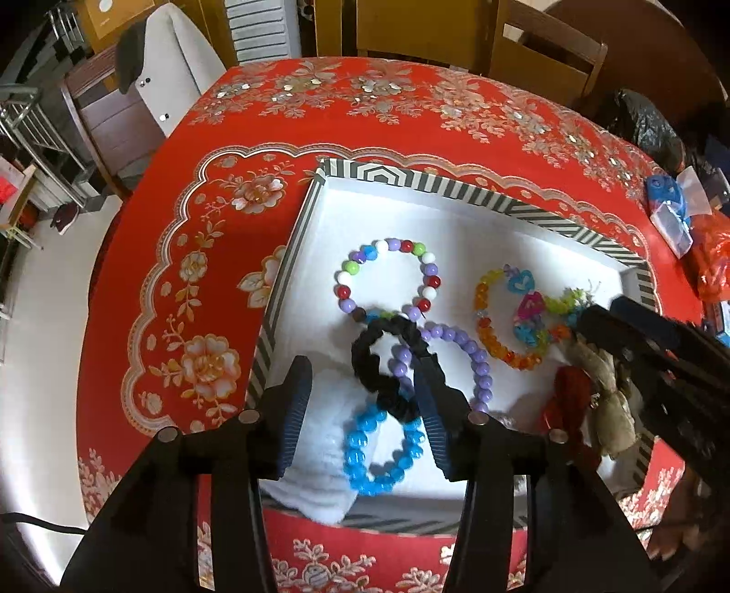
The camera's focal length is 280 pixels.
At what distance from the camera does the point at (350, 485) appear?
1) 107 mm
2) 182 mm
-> 1) 107 mm
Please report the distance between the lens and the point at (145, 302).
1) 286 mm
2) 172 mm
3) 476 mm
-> 2) 172 mm
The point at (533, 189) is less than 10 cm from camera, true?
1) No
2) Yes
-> 1) No
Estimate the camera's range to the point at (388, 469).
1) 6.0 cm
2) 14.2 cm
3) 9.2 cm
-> 2) 14.2 cm
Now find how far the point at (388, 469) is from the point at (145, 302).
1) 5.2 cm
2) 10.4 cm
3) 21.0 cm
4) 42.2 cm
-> 3) 21.0 cm
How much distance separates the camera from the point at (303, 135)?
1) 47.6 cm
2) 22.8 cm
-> 2) 22.8 cm
